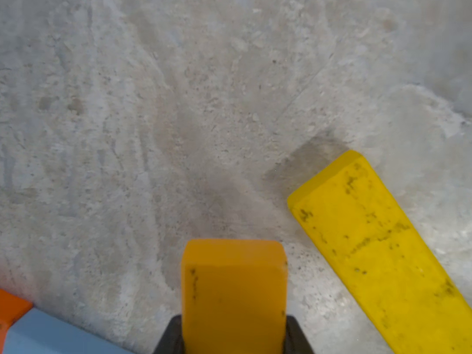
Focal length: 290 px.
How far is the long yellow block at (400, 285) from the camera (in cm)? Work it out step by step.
True span ≈ 2.9 cm
Edges: (364, 312), (437, 260)
Span in pixels = √((437 − 364)² + (312 − 260)²) = 90 px
Distance from the camera = focal length × true span ÷ span in pixels = 290 × 2.9 ÷ 90 = 9.3 cm
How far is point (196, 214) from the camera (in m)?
0.118
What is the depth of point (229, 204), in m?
0.116
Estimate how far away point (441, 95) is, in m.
0.102
